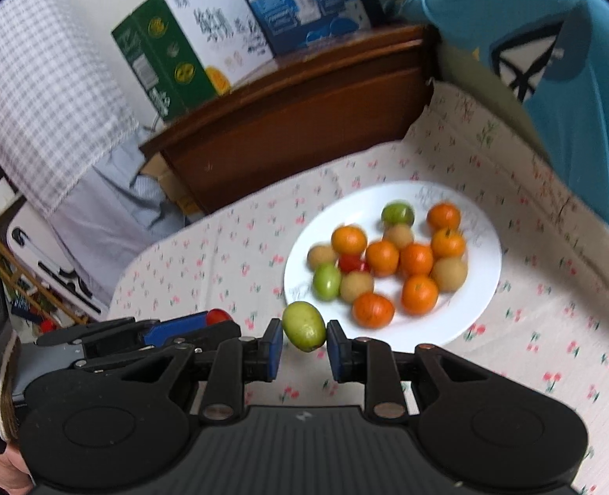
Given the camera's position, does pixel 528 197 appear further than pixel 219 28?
No

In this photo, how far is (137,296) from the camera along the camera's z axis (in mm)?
402

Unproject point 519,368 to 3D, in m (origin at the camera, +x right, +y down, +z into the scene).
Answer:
(0.150, 0.083, 0.148)

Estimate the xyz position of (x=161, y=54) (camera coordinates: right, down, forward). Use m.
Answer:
(-0.201, -0.276, 0.309)

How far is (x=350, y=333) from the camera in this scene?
0.731 ft

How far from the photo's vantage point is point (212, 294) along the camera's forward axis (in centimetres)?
33.4

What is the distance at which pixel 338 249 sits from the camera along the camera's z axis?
0.271m

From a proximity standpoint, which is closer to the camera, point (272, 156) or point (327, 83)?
point (327, 83)

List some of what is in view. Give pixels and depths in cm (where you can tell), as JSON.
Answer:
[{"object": "tomato", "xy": [218, 315]}, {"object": "checked cloth", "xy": [53, 100]}, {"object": "green fruit", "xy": [304, 331], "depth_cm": 13.4}]

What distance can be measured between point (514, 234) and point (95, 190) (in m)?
0.764

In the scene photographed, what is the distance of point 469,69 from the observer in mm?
238

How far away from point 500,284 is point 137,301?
1.530 feet

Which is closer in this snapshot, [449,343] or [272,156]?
[449,343]

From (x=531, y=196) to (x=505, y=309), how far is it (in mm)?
105

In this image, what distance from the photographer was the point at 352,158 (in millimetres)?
407

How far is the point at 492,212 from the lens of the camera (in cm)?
24.9

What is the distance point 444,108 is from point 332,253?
0.244 m

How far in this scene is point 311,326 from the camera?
135mm
